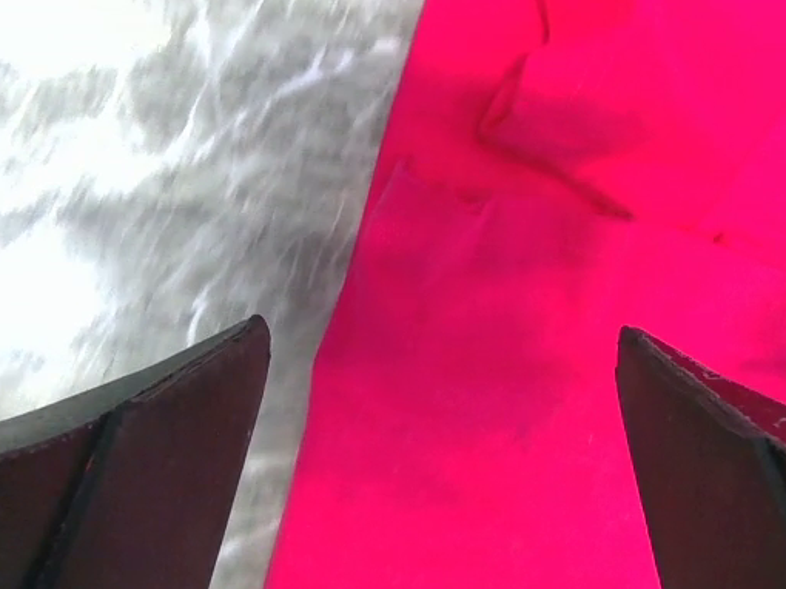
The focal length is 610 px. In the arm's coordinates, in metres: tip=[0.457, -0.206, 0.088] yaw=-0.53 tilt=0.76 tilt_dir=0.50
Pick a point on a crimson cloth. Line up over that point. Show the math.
Crimson cloth: at (640, 122)
Going straight down, the gripper lands at: (365, 274)
Error right in the image ≈ 0.096 m
Error up in the image ≈ 0.050 m
Image right, in the arm's axes = (cos(yaw), sin(yaw)) = (cos(-0.53), sin(-0.53)) = (0.863, -0.506)
Image up, in the arm's axes = (-sin(yaw), cos(yaw)) = (0.506, 0.863)
Move = error right × image right + error up × image up = 0.096 × (0.863, -0.506) + 0.050 × (0.506, 0.863) = (0.108, -0.005) m
Target = tip + move = (0.457, -0.206) + (0.108, -0.005) = (0.565, -0.211) m
Distance to move = √(0.108² + (-0.005)²) = 0.108 m
Lined up already (within 0.02 m)? 0.108 ≥ 0.02, so no
